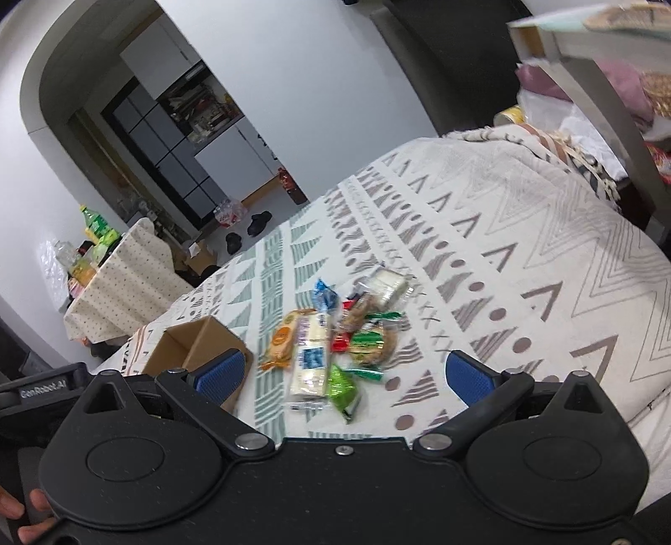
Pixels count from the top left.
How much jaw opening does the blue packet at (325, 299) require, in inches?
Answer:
Around 1.6 inches across.
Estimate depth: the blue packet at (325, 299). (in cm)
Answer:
Maybe 42.2 centimetres.
